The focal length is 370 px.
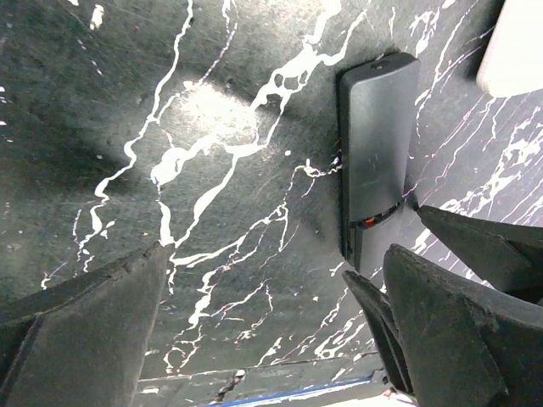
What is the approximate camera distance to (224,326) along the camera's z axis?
0.878ft

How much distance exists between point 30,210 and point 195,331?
0.475ft

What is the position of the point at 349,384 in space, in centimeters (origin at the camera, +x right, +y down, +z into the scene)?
(10.6, 24.4, 48.6)

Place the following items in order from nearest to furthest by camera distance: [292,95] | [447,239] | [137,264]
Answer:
[137,264] → [292,95] → [447,239]

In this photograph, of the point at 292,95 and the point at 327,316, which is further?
the point at 327,316

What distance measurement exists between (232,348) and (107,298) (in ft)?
0.688

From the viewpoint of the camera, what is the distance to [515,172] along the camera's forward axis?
287 mm

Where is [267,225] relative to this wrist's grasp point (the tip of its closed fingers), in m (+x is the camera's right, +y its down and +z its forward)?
(-0.003, -0.007, 0.064)

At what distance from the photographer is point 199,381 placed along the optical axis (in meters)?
0.311

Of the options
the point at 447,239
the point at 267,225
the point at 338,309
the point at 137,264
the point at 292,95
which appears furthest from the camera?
the point at 338,309

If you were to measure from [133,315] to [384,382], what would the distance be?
1.729 ft

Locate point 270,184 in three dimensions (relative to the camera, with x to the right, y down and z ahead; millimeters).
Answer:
(0, -10, 193)

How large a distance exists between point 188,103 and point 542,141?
10.63 inches

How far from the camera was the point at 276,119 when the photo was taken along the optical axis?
16.9 centimetres

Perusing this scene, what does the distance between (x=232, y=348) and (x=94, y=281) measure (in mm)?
213

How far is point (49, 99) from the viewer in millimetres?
128

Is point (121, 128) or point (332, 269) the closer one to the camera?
point (121, 128)

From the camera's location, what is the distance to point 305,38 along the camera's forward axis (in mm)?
149

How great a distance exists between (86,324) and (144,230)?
0.299 feet

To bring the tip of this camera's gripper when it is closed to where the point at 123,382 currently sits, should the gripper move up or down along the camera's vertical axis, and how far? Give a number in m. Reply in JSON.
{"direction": "down", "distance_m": 0.037}

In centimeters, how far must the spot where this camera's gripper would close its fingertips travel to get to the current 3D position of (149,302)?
5.1

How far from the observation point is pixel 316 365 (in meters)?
0.391

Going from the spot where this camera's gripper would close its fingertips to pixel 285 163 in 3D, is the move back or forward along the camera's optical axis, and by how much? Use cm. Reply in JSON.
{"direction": "forward", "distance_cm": 3.8}

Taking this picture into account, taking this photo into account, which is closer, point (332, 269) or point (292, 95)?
point (292, 95)

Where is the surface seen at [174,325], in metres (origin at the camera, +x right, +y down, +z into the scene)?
(-0.064, 0.081, 0.243)

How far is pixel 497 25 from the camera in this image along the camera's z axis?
0.175 meters

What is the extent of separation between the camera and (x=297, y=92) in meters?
0.164
